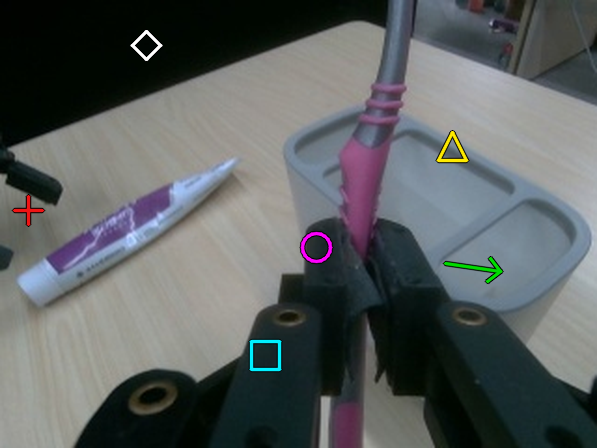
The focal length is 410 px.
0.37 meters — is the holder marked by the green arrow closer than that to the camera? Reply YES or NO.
YES
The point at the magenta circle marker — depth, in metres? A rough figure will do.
0.09
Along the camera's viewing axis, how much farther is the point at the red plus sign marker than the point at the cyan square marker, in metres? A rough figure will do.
0.33
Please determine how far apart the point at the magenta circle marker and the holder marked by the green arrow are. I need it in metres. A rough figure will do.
0.12
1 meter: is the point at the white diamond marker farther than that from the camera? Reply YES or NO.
NO
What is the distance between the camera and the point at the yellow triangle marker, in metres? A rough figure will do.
0.21
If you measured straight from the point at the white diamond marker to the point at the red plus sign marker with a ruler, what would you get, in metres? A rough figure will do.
0.45
